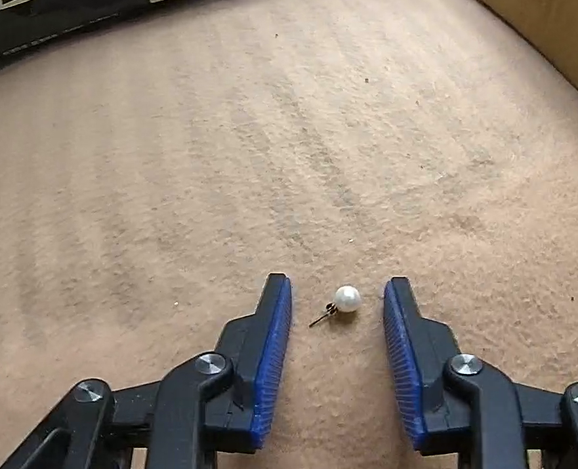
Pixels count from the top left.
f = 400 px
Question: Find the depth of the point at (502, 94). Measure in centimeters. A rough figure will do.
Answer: I'd say 17 centimeters.

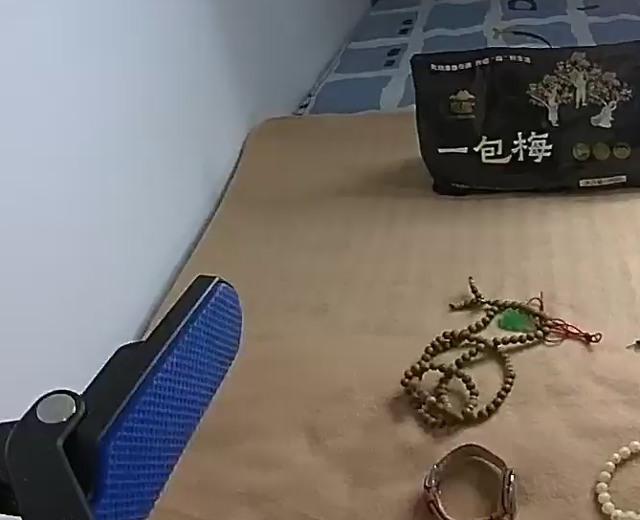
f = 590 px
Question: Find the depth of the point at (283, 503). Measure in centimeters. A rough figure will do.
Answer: I'd say 38 centimeters.

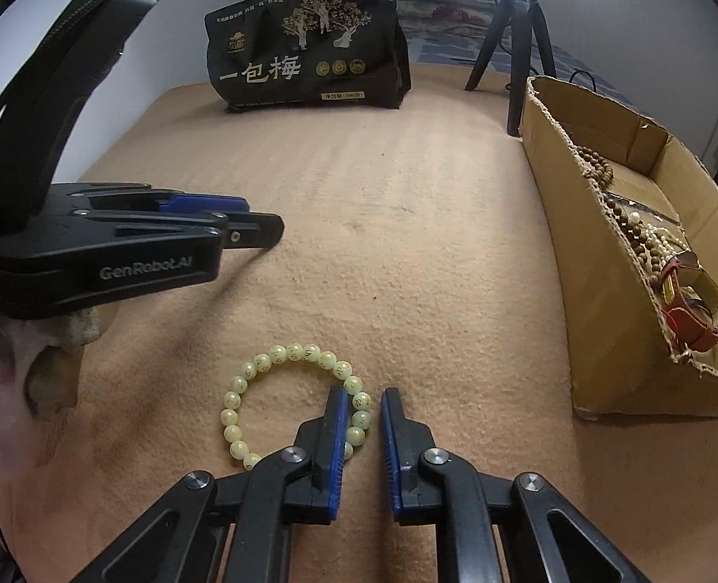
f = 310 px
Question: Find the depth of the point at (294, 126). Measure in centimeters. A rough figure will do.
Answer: I'd say 27 centimeters.

